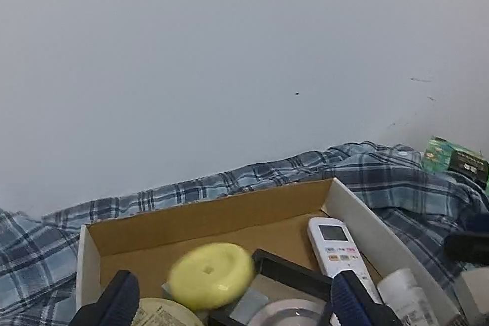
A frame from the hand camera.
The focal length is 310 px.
Which object, the white remote at column 335, row 254 or the black frame case at column 276, row 304, has more distance to the camera? The white remote
How broad is the yellow disc at column 211, row 274? 2.4 in
Is the cardboard box at column 365, row 215 nearer to the camera than the white bottle at column 406, row 295, or the other way round? The white bottle
Need depth of the small white cube at column 482, row 296 from the camera. 7.8 in
